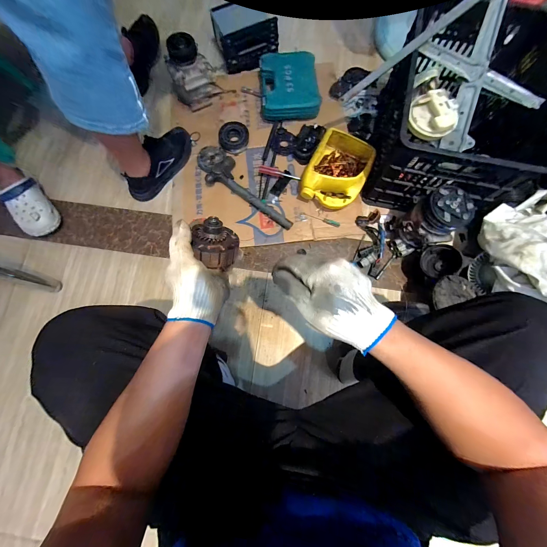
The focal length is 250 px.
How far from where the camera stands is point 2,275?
83.1 cm

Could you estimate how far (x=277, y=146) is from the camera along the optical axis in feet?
2.905

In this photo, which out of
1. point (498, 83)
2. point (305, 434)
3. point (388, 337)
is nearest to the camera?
point (388, 337)

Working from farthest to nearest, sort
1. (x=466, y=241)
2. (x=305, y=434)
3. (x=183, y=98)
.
(x=183, y=98) → (x=466, y=241) → (x=305, y=434)

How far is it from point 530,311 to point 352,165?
0.632m

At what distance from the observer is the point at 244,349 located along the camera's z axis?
75.1 cm

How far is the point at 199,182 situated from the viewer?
34.35 inches

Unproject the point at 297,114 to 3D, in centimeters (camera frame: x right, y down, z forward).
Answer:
(8.6, -56.7, 88.4)

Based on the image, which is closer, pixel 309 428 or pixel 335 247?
pixel 309 428

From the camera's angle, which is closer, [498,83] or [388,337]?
[388,337]

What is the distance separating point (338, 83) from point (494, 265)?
79.8 centimetres

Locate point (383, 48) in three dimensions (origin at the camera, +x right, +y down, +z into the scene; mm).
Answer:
(435, -894, 986)

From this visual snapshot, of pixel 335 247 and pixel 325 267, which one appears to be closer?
pixel 325 267

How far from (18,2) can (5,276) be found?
2.620 ft

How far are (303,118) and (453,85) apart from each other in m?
0.443

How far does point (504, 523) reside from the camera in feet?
0.737

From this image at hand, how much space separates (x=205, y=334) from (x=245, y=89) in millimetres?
985

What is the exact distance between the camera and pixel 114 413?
0.289m

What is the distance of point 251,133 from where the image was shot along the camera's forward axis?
3.049 ft

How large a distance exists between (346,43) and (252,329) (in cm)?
119.8

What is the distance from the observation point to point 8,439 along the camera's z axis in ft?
2.273

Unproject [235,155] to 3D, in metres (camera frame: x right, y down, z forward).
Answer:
(-0.136, -0.420, 0.883)

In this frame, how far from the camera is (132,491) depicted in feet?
0.838
